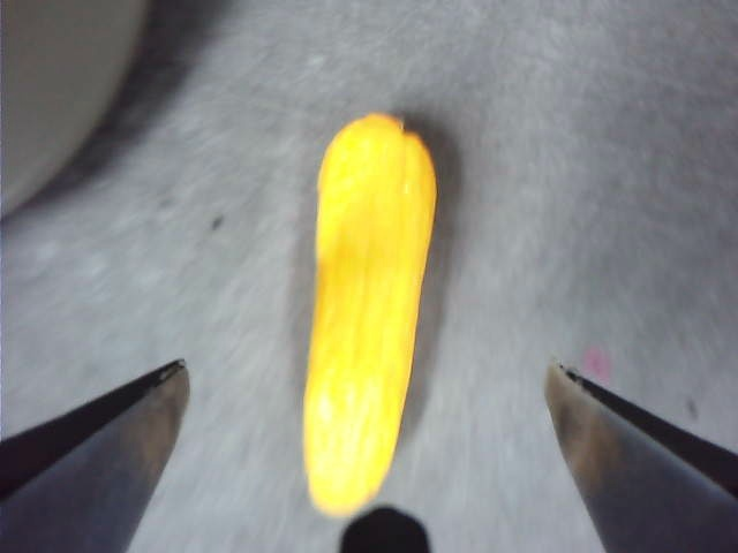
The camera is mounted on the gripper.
Q1. The corn less wide than 2 cm? Write 1 for yes and 0 for no.
A1. 0

Q2. How long is the corn (centimeters)? Tell me briefly.
A2. That's around 13.7 cm.

